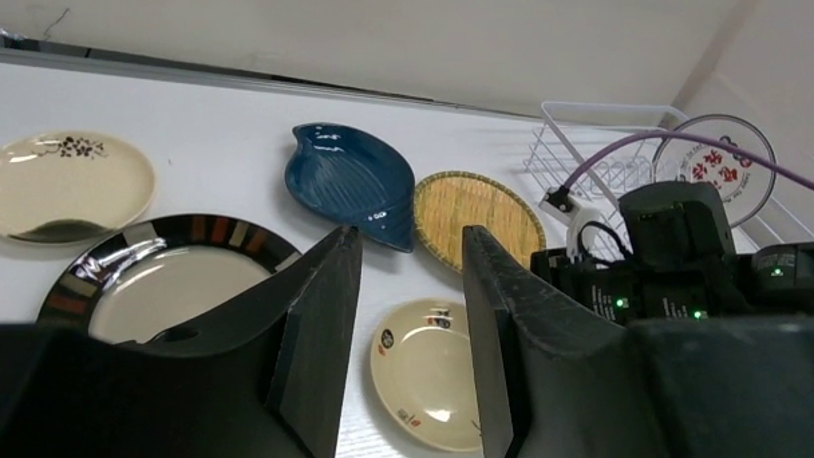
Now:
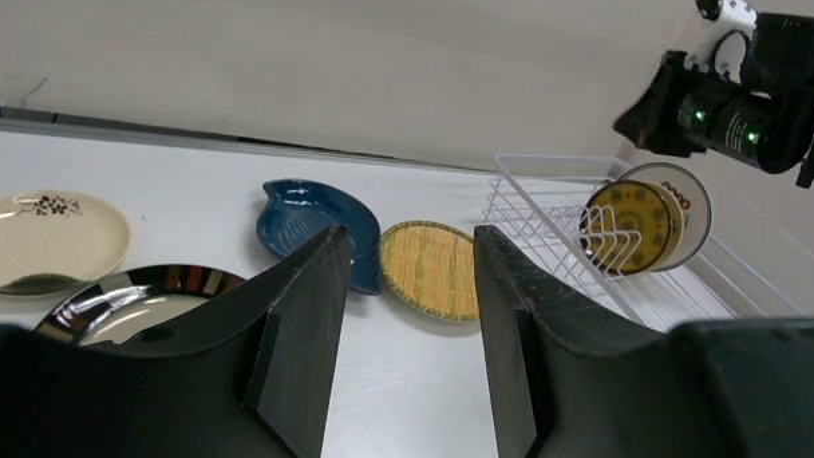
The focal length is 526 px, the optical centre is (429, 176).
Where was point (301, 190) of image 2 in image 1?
[333, 136]
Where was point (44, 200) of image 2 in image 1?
[68, 141]
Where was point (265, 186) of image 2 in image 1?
[295, 130]
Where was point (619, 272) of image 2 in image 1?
hidden
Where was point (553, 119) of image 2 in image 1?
[605, 63]
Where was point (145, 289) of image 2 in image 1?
[169, 241]
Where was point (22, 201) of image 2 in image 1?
[45, 142]
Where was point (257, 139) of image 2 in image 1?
[288, 78]
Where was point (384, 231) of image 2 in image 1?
[419, 181]
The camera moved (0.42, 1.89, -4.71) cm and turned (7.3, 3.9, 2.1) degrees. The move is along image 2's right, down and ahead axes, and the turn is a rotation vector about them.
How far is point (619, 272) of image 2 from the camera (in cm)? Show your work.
Same point in image 1: hidden, so can't triangulate
Estimated depth ≈ 81.3 cm
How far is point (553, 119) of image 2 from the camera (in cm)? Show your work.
Same point in image 1: (605, 63)
Lens distortion: small
Corrected for the turn = (605, 63) rotated by (-7.3, -3.9, -2.1) degrees = (560, 128)
Disparity in y = 128 - 119 = 9 px, too small to triangulate
Estimated depth ≈ 102.4 cm
